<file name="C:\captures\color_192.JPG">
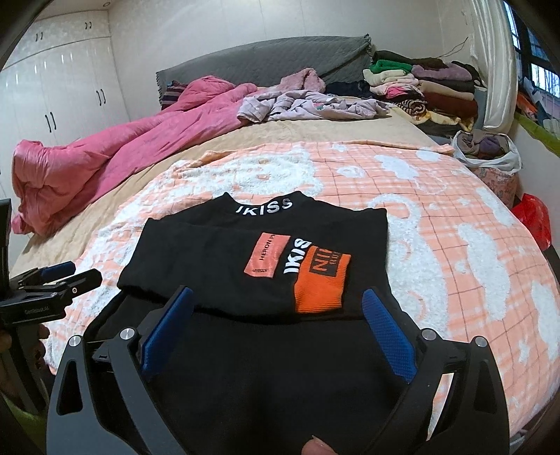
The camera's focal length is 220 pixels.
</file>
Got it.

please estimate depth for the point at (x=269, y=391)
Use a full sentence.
The distance between the lens and the point at (x=269, y=391) is 0.146 metres.
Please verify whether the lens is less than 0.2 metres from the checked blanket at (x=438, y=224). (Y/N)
N
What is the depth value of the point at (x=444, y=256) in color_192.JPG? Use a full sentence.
Seen from the camera, the point at (x=444, y=256) in color_192.JPG lies at a depth of 0.229 metres.
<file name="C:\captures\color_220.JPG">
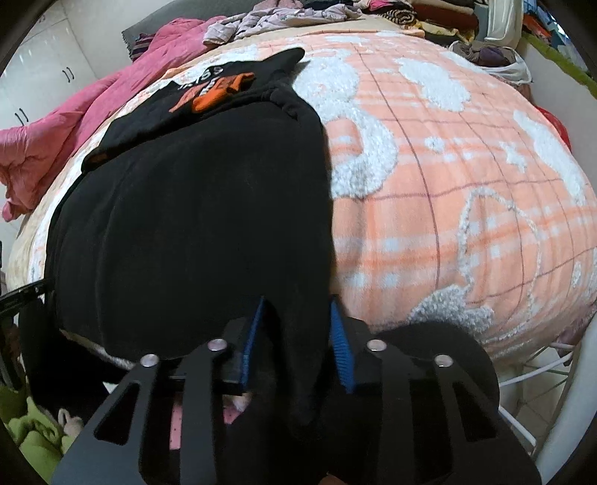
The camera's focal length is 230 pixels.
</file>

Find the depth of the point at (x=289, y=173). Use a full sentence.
The z-distance from the camera to the point at (x=289, y=173) is 0.133 metres.
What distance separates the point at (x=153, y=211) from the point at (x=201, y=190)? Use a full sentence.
The point at (x=153, y=211) and the point at (x=201, y=190) sit about 0.043 metres from each other.
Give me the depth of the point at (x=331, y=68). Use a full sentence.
In this image, the depth of the point at (x=331, y=68) is roughly 0.230 metres.
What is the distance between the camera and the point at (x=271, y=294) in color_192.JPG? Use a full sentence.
The point at (x=271, y=294) in color_192.JPG lies at roughly 0.216 metres from the camera.
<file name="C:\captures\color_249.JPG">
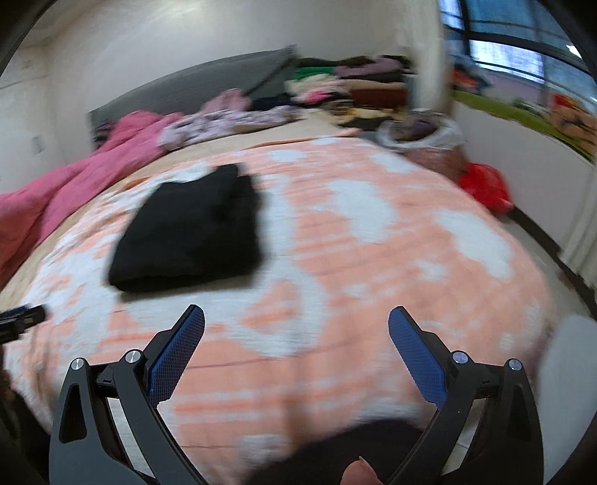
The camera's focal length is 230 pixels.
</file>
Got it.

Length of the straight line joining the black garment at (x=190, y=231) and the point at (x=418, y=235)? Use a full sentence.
The straight-line distance between the black garment at (x=190, y=231) and the point at (x=418, y=235) is 0.263 metres.
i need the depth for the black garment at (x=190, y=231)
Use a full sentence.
By my estimate, the black garment at (x=190, y=231) is 0.218 metres from the camera.
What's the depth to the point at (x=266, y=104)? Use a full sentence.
From where the picture was taken, the point at (x=266, y=104) is about 1.625 metres away.
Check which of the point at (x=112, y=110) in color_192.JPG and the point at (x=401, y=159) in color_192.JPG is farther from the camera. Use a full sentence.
Depth comparison of the point at (x=112, y=110) in color_192.JPG and the point at (x=401, y=159) in color_192.JPG: the farther is the point at (x=112, y=110) in color_192.JPG.
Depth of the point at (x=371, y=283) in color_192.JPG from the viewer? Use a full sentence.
By my estimate, the point at (x=371, y=283) in color_192.JPG is 0.214 metres from the camera.
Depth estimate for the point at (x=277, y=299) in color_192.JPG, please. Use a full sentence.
Measured from the camera, the point at (x=277, y=299) in color_192.JPG is 0.207 metres away.
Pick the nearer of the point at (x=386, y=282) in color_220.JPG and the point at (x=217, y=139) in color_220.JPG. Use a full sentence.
Of the two, the point at (x=386, y=282) in color_220.JPG and the point at (x=217, y=139) in color_220.JPG, the one nearest the camera is the point at (x=386, y=282) in color_220.JPG.
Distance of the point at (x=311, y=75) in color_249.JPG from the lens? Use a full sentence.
The depth of the point at (x=311, y=75) in color_249.JPG is 1.398 metres.
